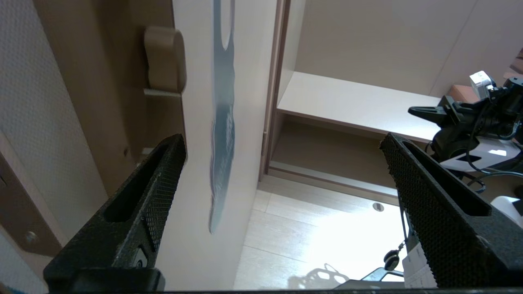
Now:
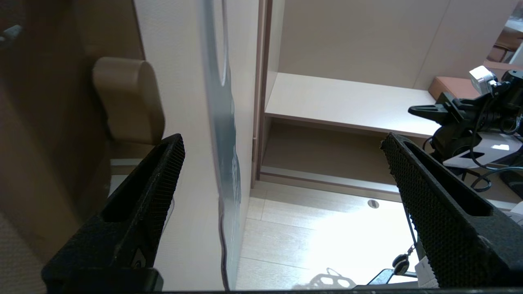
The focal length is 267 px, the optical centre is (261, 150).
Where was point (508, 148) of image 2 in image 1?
[505, 153]
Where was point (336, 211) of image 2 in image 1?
[340, 211]
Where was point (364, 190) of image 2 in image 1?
[369, 192]
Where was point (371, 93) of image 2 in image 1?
[384, 97]
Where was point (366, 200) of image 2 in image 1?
[371, 202]
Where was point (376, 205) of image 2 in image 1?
[380, 208]
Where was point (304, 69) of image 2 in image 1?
[319, 69]
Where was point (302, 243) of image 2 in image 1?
[303, 238]
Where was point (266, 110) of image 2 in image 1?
[278, 106]
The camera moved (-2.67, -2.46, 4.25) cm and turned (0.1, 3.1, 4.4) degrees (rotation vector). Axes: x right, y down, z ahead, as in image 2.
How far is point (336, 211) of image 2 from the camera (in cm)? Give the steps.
Same point in image 1: (340, 211)
Lens distortion: small
With the camera's turn undone = (340, 211) rotated by (-0.1, -3.1, -4.4) degrees = (329, 205)
Shift in x = 329 − 336 = -7 px, too small to triangulate
Estimated depth ≈ 132.1 cm
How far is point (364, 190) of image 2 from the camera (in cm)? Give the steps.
Same point in image 1: (369, 192)
Lens distortion: small
With the camera's turn undone = (369, 192) rotated by (-0.1, -3.1, -4.4) degrees = (355, 184)
Shift in x = 355 − 364 = -9 px, too small to triangulate
Estimated depth ≈ 138.8 cm
